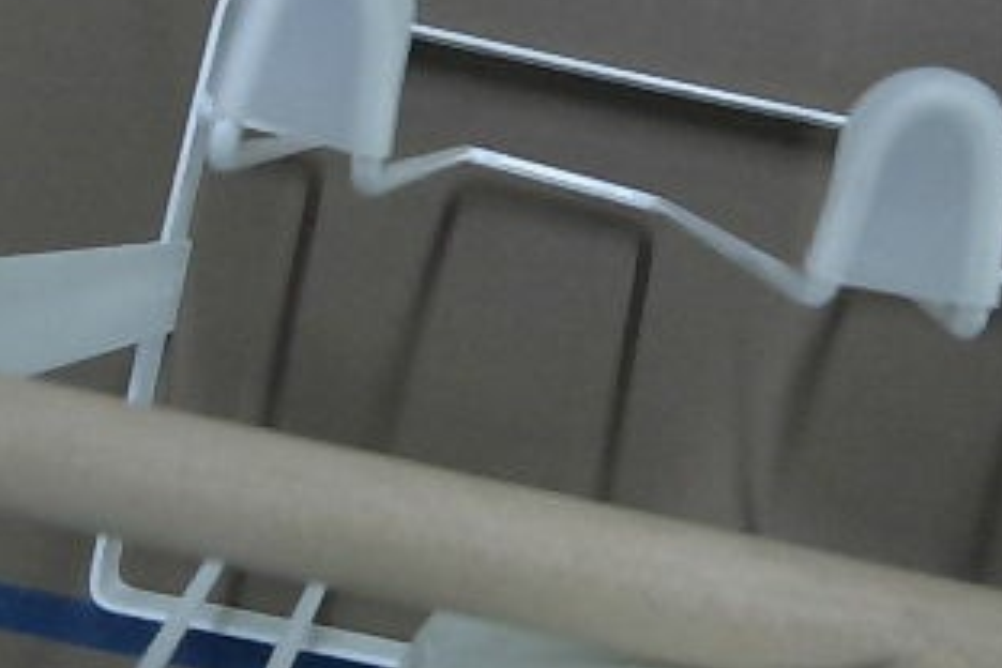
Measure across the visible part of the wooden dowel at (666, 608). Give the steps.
Actual size ≈ 1.3 cm
Opposite edges: (655, 661), (684, 526)
Apparent size = √((684 − 655)² + (661 − 526)²) = 138 px
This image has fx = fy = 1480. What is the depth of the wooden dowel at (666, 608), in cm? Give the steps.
Distance = focal length × actual size / apparent size = 1480 × 1.3 / 138 = 13.9 cm
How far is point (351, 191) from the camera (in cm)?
31.8
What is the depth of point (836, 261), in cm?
16.4
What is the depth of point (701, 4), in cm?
31.9
